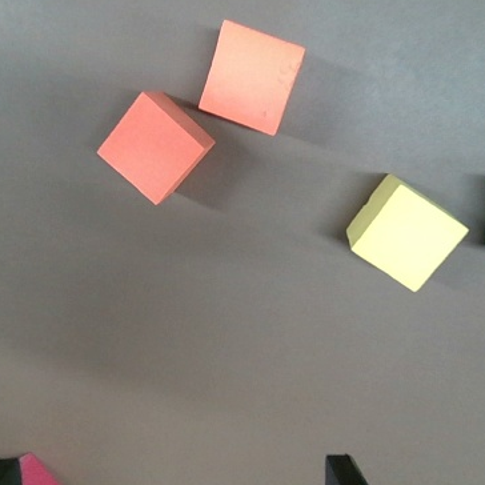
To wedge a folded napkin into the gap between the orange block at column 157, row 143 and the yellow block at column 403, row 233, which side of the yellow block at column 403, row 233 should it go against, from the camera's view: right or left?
left
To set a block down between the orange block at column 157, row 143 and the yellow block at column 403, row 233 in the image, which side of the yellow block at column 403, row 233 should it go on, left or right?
left
